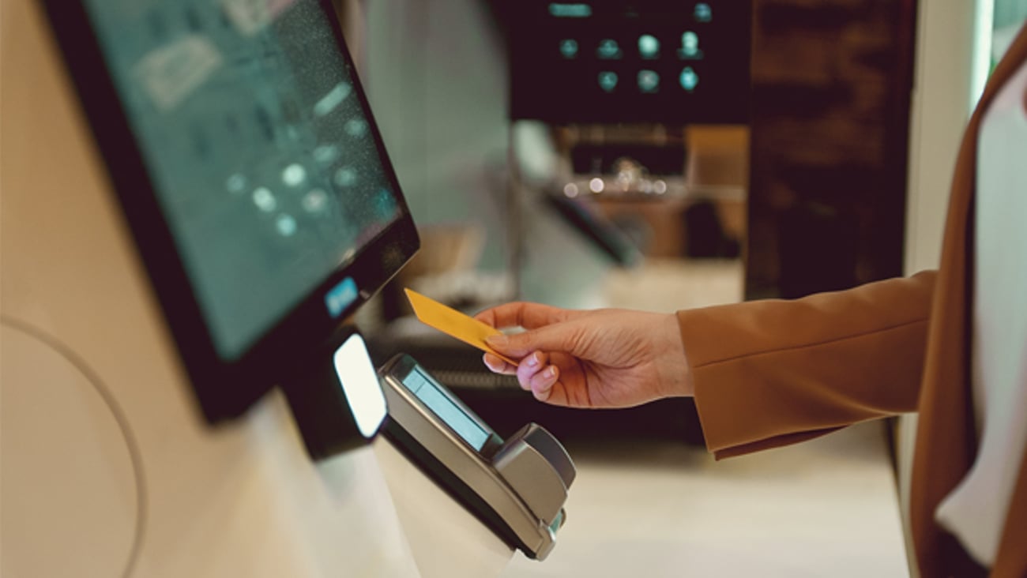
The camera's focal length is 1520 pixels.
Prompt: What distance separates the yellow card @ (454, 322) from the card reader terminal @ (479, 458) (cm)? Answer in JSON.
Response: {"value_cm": 9.7}

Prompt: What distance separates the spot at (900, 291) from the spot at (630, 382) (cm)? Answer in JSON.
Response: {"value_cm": 21.7}

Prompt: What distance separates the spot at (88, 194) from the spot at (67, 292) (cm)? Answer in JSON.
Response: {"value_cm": 5.2}

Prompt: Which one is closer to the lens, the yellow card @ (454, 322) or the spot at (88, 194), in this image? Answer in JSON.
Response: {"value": "spot at (88, 194)"}

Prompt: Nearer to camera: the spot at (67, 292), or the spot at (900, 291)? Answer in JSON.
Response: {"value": "spot at (67, 292)"}

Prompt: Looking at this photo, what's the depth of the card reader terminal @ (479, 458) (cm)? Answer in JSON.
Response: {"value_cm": 104.1}

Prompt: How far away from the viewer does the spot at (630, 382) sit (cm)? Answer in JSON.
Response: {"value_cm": 117.5}

